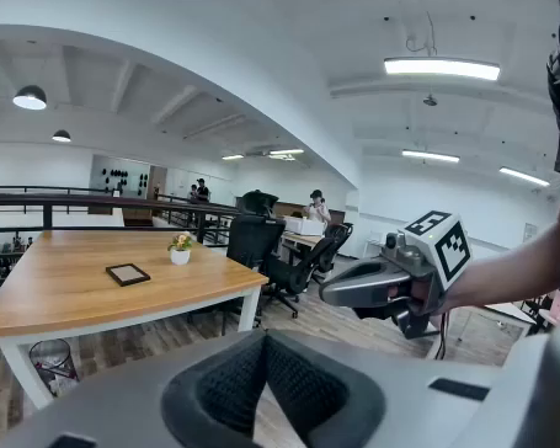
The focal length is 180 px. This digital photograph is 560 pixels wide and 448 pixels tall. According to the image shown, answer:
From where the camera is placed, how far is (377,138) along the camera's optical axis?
4107 millimetres

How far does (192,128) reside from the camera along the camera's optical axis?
5255 millimetres

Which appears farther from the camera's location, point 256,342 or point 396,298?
point 396,298

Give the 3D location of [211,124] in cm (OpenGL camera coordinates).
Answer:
(-192.1, 289.6, -484.4)

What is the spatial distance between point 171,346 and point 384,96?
14.571ft

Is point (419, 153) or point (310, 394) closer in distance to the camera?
point (310, 394)

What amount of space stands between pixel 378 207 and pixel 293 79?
3888mm

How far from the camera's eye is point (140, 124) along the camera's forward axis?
448.9 cm

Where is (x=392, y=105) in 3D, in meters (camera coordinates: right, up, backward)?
(2.087, 2.211, -2.931)

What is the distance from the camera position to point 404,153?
3.601 metres

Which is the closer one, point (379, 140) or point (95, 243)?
point (95, 243)

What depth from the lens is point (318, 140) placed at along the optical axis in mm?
3085

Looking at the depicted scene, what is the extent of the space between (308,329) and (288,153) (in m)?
5.056

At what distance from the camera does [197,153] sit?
557.5 cm

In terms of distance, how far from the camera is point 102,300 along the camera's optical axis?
0.355 m

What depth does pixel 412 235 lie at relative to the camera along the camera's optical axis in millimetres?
211

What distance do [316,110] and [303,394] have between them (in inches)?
141.81

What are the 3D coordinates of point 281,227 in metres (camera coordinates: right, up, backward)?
(0.010, -0.023, -1.437)

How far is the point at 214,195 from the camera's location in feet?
18.453

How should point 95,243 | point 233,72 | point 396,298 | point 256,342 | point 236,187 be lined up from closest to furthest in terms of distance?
1. point 256,342
2. point 396,298
3. point 95,243
4. point 233,72
5. point 236,187

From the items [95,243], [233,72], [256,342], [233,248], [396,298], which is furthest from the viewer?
[233,72]

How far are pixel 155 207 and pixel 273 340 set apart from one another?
158.6cm

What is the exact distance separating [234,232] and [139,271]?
625mm
